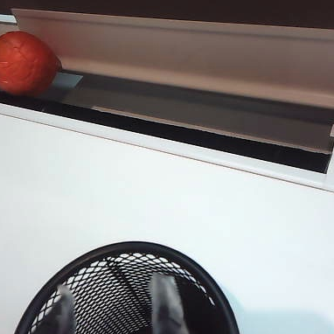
<question>Work out how far the gripper fingertips are from the orange-red fruit near column 22, row 62. I need it in cm. Roughly is fine. Don't use digits.</question>
<answer>Thirty-eight centimetres</answer>
